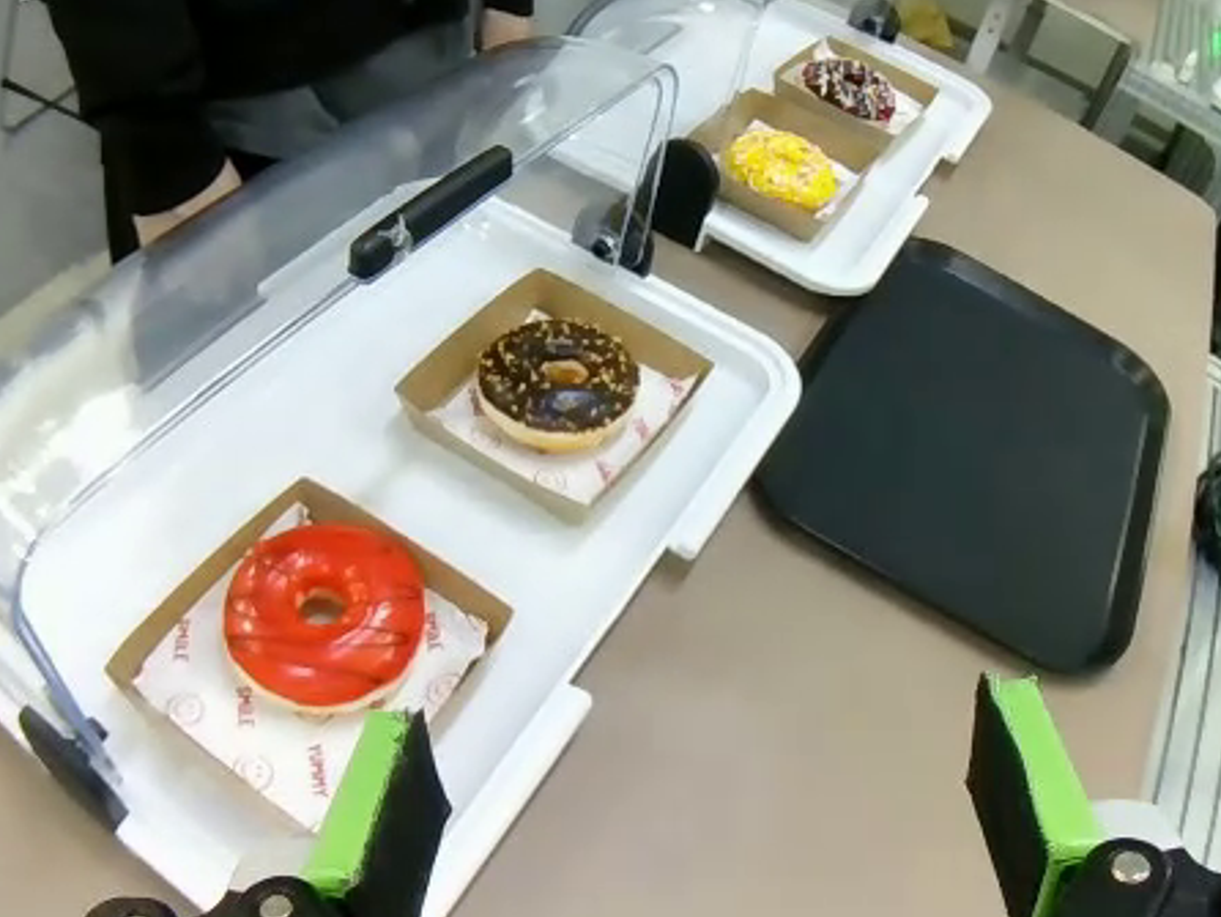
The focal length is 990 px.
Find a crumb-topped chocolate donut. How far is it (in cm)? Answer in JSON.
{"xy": [847, 83], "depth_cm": 89.3}
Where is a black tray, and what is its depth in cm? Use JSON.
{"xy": [973, 439], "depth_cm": 65.4}
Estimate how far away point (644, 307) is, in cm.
64.7
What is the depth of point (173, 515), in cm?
48.0
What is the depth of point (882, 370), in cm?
67.8
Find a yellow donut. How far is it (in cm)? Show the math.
Location: (778, 165)
Edges: (730, 149), (839, 185)
Apparent span = √((839 − 730)² + (185 − 149)²) = 115 px
Actual span ≈ 9.4 cm
Depth = focal length × actual span ÷ apparent span = 990 × 9.4 ÷ 115 = 80.9 cm
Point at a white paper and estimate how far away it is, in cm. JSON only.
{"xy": [294, 754], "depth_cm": 41.2}
